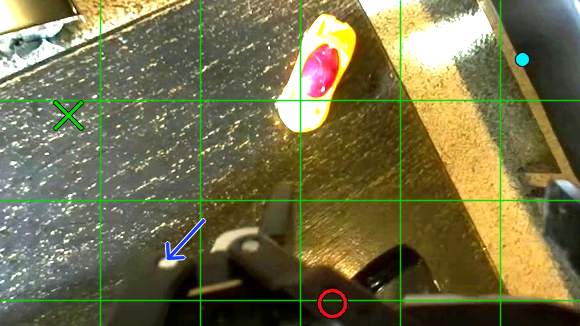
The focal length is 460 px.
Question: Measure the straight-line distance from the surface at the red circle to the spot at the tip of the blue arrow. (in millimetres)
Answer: 43 mm

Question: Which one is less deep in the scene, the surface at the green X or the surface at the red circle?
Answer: the surface at the red circle

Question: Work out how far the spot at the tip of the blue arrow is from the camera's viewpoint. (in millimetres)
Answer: 111 mm

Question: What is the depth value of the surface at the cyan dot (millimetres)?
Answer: 652 mm

